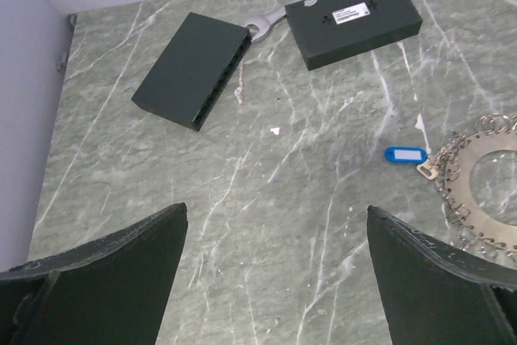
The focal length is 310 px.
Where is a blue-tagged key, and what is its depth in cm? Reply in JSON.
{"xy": [398, 154], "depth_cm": 36.0}
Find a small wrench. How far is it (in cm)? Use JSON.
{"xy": [265, 21], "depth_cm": 45.4}
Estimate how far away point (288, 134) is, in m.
0.39
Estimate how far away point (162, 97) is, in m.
0.41
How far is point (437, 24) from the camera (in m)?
0.42
